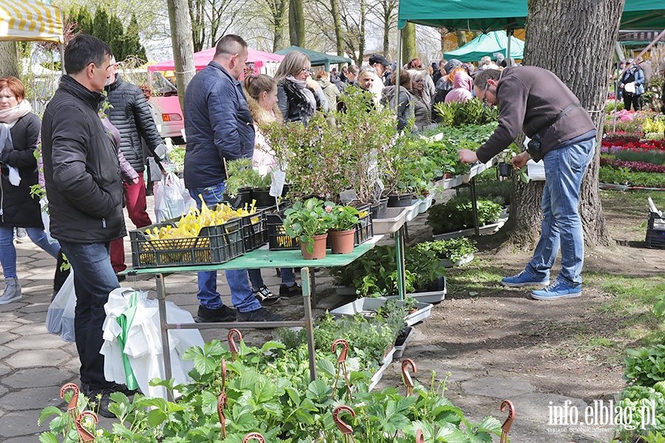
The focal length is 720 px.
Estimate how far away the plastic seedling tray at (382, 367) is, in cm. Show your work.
Opposite edges: (395, 348), (368, 389)
True size ≈ 25.1 cm
Size in pixels = √((395 − 368)² + (389 − 348)²) = 49 px
Depth = focal length × true size ÷ size in pixels = 720 × 25.1 ÷ 49 = 368.8 cm
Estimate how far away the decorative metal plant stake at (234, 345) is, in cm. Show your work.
Opposite edges: (233, 328), (235, 359)
True size ≈ 12.4 cm
Size in pixels = √((235 − 233)² + (359 − 328)²) = 31 px
Depth = focal length × true size ÷ size in pixels = 720 × 12.4 ÷ 31 = 288.0 cm
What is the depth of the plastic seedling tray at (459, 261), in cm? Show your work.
Opposite edges: (440, 263), (474, 258)
True size ≈ 29.0 cm
Size in pixels = √((474 − 440)² + (263 − 258)²) = 34 px
Depth = focal length × true size ÷ size in pixels = 720 × 29.0 ÷ 34 = 614.1 cm
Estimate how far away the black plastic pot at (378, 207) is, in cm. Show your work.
Opposite edges: (382, 197), (382, 218)
True size ≈ 11.1 cm
Size in pixels = 218 − 197 = 21 px
Depth = focal length × true size ÷ size in pixels = 720 × 11.1 ÷ 21 = 380.6 cm
